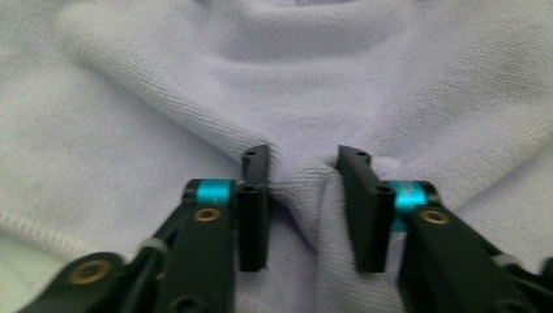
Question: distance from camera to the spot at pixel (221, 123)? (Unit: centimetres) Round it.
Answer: About 12 centimetres from the camera.

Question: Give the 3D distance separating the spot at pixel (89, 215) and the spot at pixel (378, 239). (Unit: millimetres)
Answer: It's about 113 millimetres.

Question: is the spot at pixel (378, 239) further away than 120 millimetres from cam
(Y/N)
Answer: N

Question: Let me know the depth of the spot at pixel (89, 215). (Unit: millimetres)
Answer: I'd say 117 millimetres.

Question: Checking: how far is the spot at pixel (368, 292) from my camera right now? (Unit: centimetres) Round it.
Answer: I'd say 8 centimetres.

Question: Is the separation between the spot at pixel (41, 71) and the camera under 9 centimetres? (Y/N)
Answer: N

